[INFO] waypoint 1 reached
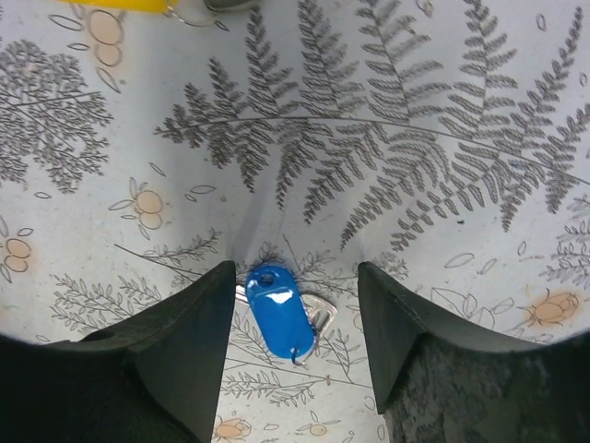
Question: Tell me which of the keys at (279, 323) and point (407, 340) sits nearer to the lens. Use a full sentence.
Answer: Comparing how far the keys at (279, 323) and point (407, 340) are from the camera, the nearer is point (407, 340).

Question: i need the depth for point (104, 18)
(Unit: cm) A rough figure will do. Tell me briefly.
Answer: Along the camera's viewing axis, point (104, 18) is 11 centimetres out.

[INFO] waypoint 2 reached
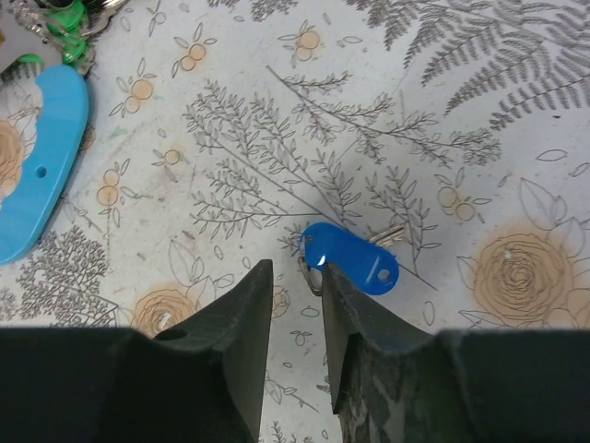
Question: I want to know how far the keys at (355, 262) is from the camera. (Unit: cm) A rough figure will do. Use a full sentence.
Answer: From where the picture was taken, the keys at (355, 262) are about 16 centimetres away.

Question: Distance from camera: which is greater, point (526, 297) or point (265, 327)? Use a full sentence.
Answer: Of point (526, 297) and point (265, 327), the camera is farther from point (526, 297).

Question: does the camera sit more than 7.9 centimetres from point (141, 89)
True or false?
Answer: true

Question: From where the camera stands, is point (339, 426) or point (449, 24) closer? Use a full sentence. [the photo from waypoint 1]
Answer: Between point (449, 24) and point (339, 426), the nearer to the camera turns out to be point (449, 24).

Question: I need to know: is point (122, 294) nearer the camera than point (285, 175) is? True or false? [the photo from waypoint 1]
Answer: false

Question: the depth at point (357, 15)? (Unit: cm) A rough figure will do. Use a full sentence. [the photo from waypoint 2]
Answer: Seen from the camera, point (357, 15) lies at a depth of 18 centimetres.

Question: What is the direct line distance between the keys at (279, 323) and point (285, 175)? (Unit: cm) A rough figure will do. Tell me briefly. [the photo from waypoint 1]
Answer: The keys at (279, 323) and point (285, 175) are 6 centimetres apart.

